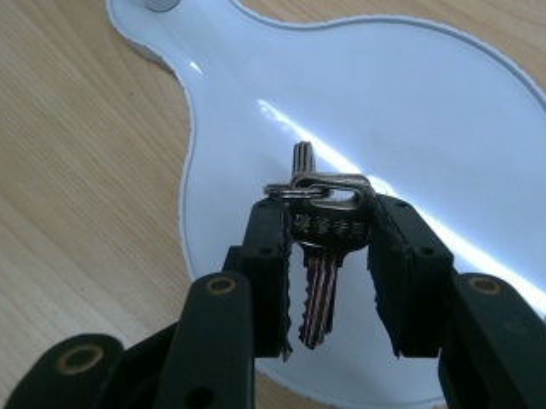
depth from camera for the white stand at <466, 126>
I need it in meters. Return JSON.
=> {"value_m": 0.152}
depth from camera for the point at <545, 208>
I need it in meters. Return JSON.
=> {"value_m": 0.142}
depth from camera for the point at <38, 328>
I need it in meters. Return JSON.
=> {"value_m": 0.193}
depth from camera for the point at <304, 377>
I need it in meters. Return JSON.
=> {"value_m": 0.151}
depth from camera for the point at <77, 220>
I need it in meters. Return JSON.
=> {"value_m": 0.195}
